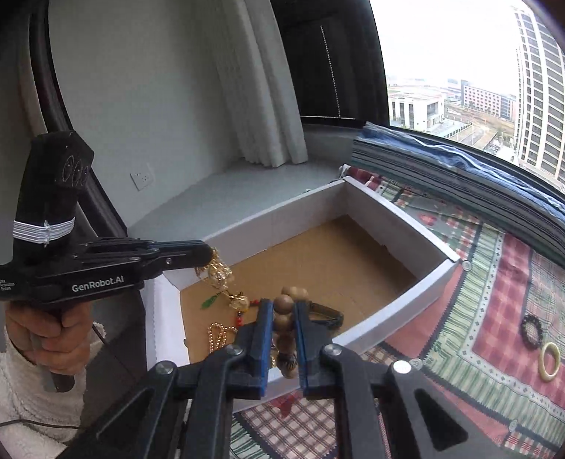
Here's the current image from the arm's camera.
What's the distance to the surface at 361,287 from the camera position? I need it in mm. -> 386 mm
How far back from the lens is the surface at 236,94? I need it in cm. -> 79.3 cm
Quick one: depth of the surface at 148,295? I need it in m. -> 0.347 m
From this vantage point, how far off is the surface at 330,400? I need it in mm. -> 247 mm
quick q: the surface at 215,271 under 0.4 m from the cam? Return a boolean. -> True
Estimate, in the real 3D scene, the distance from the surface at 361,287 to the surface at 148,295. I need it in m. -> 0.390 m
